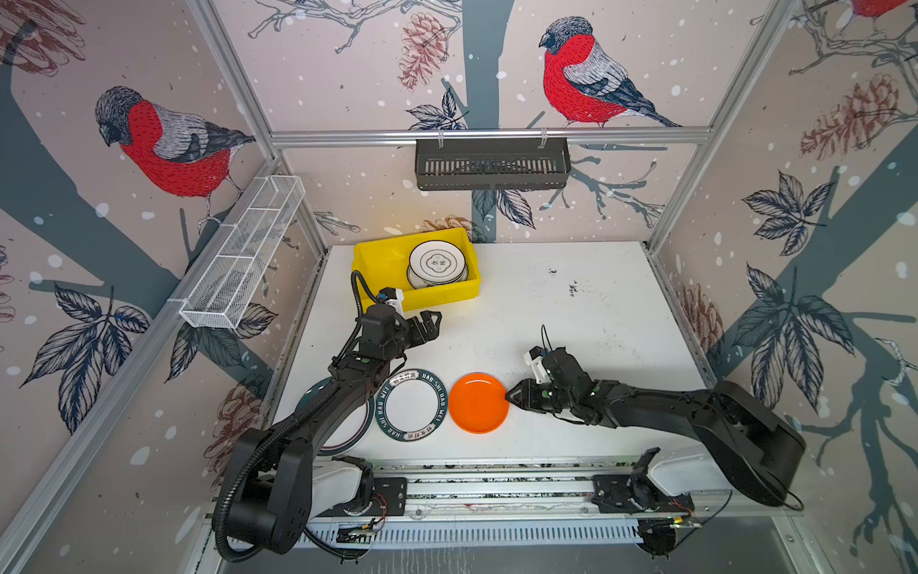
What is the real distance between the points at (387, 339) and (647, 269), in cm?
93.1
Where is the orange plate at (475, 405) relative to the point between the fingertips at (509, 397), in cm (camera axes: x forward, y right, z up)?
0.6, -8.4, -2.2
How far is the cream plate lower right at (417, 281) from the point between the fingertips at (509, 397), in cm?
45.9
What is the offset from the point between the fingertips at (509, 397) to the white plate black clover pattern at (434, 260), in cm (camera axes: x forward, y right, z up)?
26.9, -21.3, 35.1
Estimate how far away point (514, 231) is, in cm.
125.7
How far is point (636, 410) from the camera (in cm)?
57.5
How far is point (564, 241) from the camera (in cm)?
129.3
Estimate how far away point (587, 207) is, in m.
1.190
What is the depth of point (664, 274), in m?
1.227
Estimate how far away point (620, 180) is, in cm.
110.5
